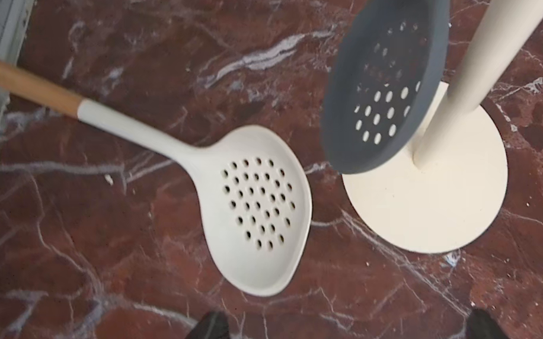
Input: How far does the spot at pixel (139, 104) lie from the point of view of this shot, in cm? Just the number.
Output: 37.3
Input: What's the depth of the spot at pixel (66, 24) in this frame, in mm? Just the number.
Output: 401
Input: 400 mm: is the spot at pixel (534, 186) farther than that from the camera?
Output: no
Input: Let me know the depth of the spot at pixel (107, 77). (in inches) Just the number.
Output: 15.1
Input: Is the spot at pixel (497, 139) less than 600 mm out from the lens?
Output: yes
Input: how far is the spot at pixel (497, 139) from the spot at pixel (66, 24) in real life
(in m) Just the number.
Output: 0.403
